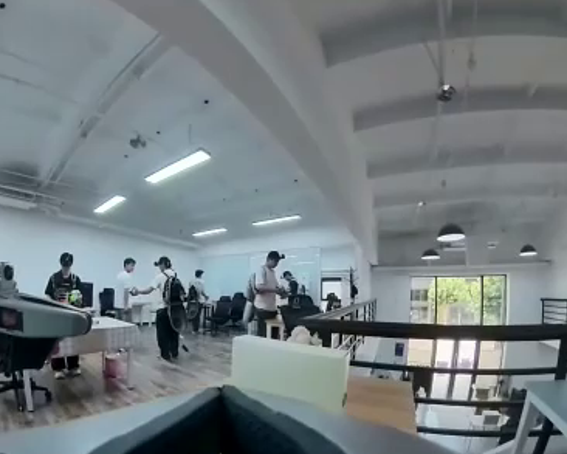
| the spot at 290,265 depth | 577 centimetres |
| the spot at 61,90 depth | 182 centimetres |
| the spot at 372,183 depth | 528 centimetres |
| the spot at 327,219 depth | 607 centimetres |
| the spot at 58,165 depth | 287 centimetres |
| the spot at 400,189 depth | 549 centimetres |
